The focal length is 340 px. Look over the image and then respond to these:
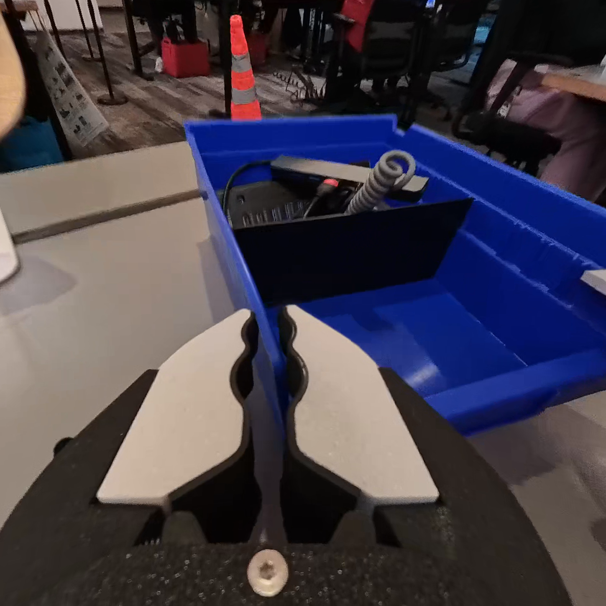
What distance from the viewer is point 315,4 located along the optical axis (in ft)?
8.467

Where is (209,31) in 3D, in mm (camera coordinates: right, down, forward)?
(-1115, -3091, 4179)

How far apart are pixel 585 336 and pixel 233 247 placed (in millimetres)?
214

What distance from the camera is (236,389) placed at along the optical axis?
84 mm

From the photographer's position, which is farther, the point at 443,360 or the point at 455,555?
the point at 443,360

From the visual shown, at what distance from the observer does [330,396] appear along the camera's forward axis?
84 millimetres

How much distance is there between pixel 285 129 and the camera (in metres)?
0.327

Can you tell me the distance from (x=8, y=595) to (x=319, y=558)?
0.046m

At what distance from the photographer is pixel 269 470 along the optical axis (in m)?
0.184

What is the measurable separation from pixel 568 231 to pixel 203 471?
257 millimetres

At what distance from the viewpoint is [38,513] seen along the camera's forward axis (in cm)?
5.2

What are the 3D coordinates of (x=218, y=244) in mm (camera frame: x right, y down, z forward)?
(-68, -44, 266)

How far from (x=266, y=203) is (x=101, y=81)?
165.59 inches

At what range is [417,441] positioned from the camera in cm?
7.3

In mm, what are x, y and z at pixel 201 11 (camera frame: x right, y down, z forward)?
(-1184, -3256, 4113)

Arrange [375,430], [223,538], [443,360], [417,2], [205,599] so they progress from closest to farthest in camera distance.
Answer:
[205,599]
[375,430]
[223,538]
[443,360]
[417,2]

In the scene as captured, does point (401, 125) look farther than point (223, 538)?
Yes

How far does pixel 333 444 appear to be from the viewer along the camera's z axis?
7.1 centimetres

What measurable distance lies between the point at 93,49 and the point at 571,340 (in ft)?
19.321

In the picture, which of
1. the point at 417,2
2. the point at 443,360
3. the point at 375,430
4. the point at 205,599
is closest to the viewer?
the point at 205,599

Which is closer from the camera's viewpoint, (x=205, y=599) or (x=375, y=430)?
(x=205, y=599)

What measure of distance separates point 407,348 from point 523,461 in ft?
0.318

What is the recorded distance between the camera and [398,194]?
31.1 cm
